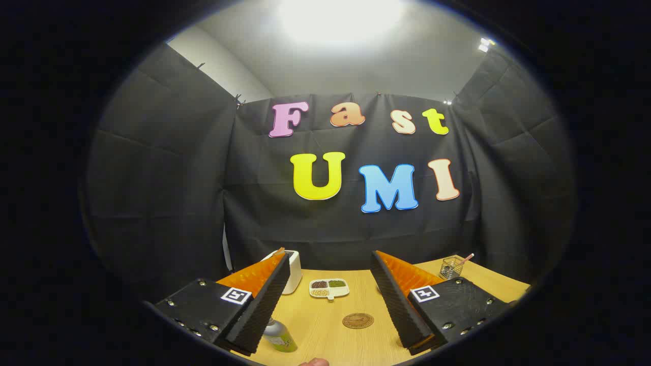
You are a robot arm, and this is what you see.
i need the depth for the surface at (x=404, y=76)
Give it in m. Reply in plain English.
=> From the viewpoint of this photo, the surface at (x=404, y=76) is 1.41 meters away.
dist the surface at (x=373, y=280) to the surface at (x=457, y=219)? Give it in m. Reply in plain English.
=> Between the surface at (x=373, y=280) and the surface at (x=457, y=219), the distance is 0.69 meters.
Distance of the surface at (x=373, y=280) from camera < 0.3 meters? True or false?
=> false
